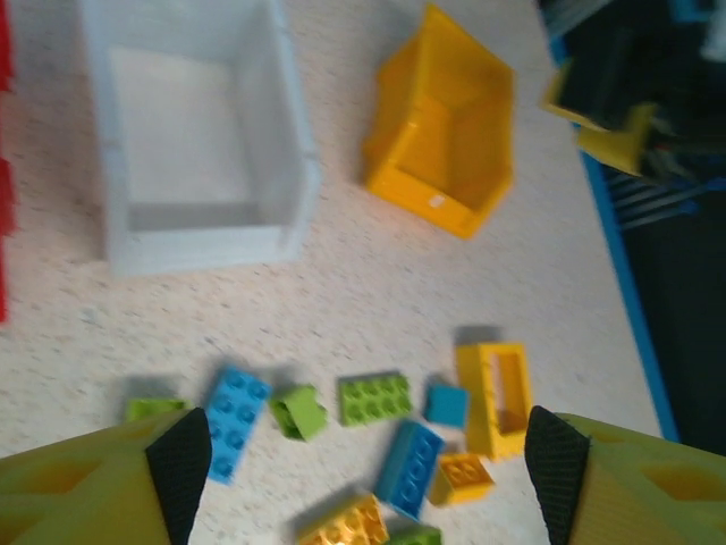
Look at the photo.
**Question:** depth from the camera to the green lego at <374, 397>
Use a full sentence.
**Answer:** The estimated depth of the green lego at <374, 397> from the camera is 34.4 centimeters.

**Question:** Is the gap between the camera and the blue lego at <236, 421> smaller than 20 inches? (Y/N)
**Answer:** Y

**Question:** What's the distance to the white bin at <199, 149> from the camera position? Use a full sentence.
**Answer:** From the lens, the white bin at <199, 149> is about 32.1 centimeters away.

